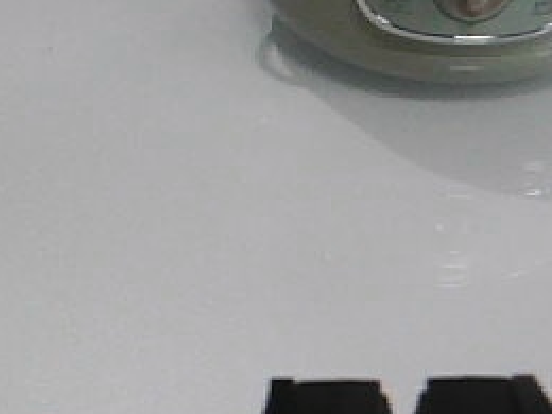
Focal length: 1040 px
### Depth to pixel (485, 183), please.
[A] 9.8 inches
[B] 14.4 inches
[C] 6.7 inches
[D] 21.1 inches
D

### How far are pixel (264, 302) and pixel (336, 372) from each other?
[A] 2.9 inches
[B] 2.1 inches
B

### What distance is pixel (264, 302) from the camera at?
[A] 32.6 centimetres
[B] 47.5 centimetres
B

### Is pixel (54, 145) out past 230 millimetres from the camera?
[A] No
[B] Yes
B

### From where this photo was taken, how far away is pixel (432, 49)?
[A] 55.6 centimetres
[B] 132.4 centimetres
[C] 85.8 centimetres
A

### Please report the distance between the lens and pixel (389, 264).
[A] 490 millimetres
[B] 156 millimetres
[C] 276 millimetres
A

